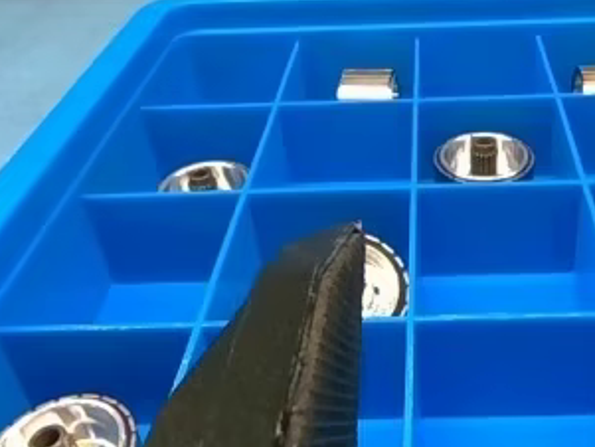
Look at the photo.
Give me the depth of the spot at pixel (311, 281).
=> Maybe 84 mm.
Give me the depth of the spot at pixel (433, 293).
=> Maybe 251 mm.
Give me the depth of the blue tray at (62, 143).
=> Maybe 248 mm.
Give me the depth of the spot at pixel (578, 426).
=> Maybe 203 mm.
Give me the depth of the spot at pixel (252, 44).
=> Maybe 344 mm.
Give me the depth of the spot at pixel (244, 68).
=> Maybe 347 mm.
